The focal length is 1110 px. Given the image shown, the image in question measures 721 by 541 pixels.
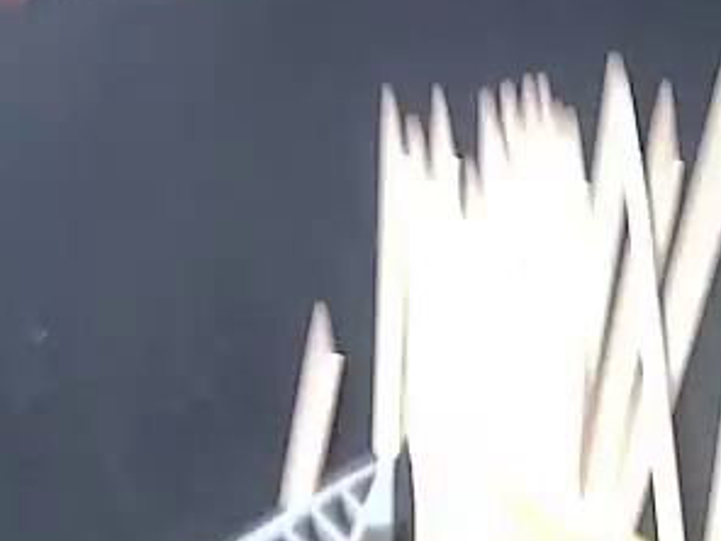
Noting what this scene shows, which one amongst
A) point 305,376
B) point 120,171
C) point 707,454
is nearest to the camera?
point 707,454

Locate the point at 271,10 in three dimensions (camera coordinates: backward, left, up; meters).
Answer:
(-0.441, 0.034, 0.102)

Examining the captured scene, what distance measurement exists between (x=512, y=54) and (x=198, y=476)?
0.177 meters

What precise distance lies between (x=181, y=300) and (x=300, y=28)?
12.6cm

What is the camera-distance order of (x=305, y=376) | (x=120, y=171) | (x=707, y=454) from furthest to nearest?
(x=120, y=171) > (x=305, y=376) > (x=707, y=454)

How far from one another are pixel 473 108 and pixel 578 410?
0.413 ft

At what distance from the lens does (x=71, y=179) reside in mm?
422

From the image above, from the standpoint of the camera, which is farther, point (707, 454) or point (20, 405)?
point (20, 405)

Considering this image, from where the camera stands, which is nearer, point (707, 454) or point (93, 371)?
point (707, 454)

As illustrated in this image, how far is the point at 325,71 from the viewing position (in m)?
0.409

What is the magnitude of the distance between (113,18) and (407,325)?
223 mm

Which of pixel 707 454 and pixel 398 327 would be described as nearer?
pixel 707 454

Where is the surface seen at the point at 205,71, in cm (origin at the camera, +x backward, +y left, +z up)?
(-43.2, 5.9, 7.6)

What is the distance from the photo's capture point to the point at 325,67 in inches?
16.17

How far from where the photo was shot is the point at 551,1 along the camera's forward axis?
391 millimetres

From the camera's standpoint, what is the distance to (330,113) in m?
0.395

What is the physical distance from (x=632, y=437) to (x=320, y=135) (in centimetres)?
16.5

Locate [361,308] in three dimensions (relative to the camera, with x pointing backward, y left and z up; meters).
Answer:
(-0.339, 0.000, -0.012)

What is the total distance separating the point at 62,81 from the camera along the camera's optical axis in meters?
0.461

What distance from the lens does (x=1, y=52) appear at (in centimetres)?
48.9

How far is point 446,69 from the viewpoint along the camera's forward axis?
0.388 metres

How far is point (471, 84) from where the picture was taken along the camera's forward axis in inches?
14.95

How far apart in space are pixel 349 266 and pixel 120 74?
0.511 feet
